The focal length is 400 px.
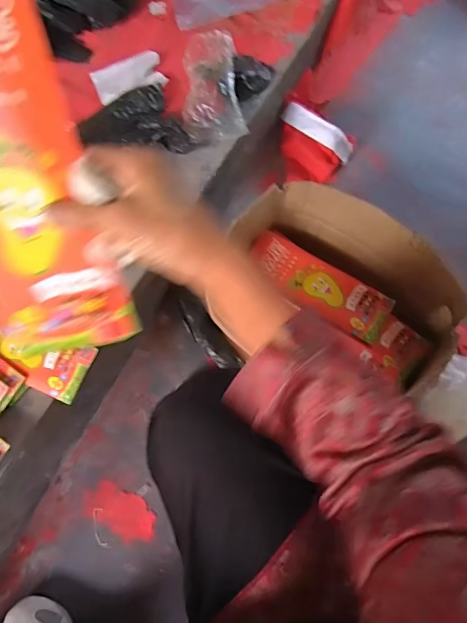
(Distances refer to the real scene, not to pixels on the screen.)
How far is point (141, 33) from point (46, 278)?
89.1cm

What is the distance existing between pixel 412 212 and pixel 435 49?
0.592 m

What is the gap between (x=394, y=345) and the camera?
2.027 ft

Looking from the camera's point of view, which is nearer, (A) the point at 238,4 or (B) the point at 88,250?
(B) the point at 88,250

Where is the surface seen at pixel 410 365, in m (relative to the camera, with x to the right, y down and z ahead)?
(0.273, 0.083, 0.613)

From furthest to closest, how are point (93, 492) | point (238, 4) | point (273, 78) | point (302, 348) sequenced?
point (238, 4), point (273, 78), point (93, 492), point (302, 348)

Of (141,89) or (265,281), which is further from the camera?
(141,89)

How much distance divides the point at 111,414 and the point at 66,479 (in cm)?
13.1

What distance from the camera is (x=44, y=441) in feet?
2.068

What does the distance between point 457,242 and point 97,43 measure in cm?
94.5

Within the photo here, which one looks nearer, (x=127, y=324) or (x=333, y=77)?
(x=127, y=324)

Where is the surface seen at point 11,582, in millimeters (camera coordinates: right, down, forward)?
(-363, 444, 651)

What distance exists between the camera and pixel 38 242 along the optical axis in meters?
0.261

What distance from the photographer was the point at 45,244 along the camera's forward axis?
0.262 metres

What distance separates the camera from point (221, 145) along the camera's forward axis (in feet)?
2.608

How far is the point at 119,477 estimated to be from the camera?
2.372 ft

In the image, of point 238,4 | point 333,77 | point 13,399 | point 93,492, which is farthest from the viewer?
point 333,77

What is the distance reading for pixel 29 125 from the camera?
230 mm

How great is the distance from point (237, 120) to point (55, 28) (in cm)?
47.1

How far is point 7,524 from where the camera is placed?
2.060 feet

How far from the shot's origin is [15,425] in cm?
57.5

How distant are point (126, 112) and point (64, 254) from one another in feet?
2.025

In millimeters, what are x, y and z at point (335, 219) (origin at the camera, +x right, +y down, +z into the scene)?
(171, -155, 669)
